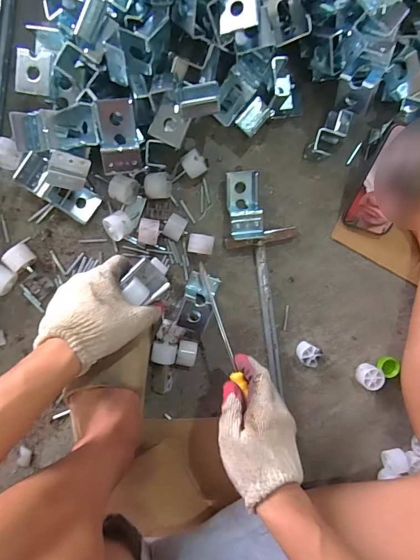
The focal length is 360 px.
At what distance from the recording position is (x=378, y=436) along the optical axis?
1.891 feet

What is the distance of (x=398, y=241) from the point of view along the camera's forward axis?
0.548 meters

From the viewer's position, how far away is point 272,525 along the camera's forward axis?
351 millimetres

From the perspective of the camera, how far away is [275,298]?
538 mm

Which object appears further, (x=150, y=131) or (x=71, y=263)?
(x=71, y=263)

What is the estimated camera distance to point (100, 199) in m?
0.491

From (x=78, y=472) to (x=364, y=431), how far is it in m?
0.451

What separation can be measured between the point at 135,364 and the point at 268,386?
167 mm

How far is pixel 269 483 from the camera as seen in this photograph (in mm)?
360

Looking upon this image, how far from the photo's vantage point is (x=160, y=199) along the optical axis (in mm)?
497

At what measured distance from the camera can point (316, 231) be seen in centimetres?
53.4

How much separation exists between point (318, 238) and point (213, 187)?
17.4 cm

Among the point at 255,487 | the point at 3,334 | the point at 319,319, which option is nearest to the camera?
the point at 255,487

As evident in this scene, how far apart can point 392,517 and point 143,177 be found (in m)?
0.545

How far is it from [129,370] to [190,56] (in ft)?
1.395

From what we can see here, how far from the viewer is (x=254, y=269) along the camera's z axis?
0.531 metres

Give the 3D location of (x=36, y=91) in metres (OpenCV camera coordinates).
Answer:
(-0.205, -0.223, 0.422)

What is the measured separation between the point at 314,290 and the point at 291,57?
333 millimetres

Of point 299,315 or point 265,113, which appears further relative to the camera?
point 299,315

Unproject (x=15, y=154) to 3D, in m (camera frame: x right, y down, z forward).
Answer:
(-0.246, -0.159, 0.452)

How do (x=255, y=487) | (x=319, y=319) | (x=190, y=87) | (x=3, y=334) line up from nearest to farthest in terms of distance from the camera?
1. (x=255, y=487)
2. (x=190, y=87)
3. (x=3, y=334)
4. (x=319, y=319)

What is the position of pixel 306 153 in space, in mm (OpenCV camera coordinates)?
(142, -185, 524)

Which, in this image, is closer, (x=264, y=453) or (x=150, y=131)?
(x=264, y=453)
